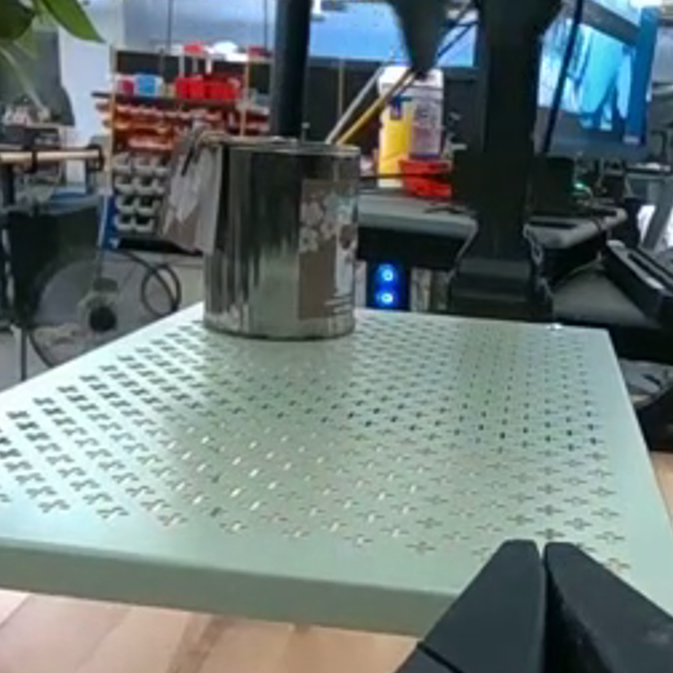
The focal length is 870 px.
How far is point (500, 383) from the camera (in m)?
0.313
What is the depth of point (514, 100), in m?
0.663
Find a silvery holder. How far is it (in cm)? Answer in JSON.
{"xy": [279, 236], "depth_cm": 36.1}
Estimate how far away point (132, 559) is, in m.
0.186
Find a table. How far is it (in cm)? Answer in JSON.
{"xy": [247, 447], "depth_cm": 24.8}
